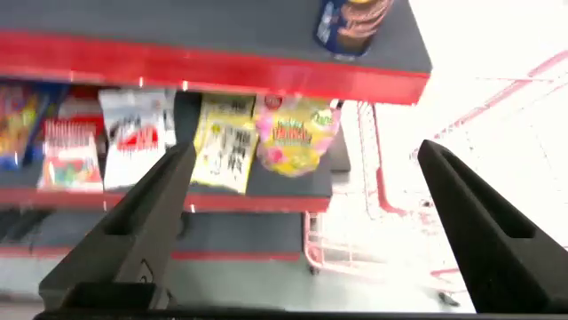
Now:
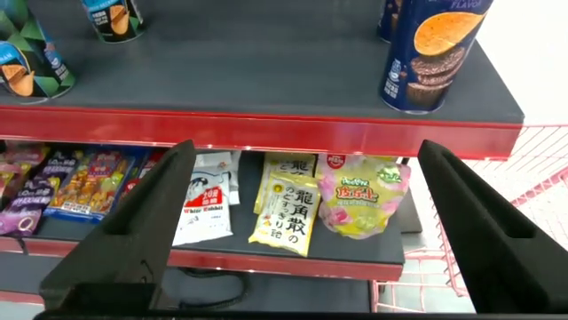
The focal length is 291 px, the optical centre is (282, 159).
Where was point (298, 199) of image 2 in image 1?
[236, 139]
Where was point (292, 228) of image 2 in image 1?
[231, 168]
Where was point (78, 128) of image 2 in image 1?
out of view
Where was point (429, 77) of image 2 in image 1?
[357, 24]
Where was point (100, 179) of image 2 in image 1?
[7, 117]
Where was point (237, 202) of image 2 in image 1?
[174, 141]
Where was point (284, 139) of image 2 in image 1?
[219, 77]
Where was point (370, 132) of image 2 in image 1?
[303, 75]
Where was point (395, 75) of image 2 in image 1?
[327, 19]
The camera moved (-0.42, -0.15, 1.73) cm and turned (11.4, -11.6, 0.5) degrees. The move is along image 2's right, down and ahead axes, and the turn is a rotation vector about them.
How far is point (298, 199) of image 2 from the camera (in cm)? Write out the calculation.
Match in image 1: (236, 139)
Lens distortion: small
Corrected for the turn = (236, 139) rotated by (-11.4, 11.6, -0.5) degrees = (295, 197)
Shift in x = 295 - 298 = -3 px, too small to triangulate
Depth by eye ≈ 70.9 cm
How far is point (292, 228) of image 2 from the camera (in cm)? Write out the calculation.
Match in image 1: (231, 168)
Lens distortion: small
Corrected for the turn = (231, 168) rotated by (-11.4, 11.6, -0.5) degrees = (290, 227)
Shift in x = 290 - 292 = -2 px, too small to triangulate
Depth by eye ≈ 67.4 cm
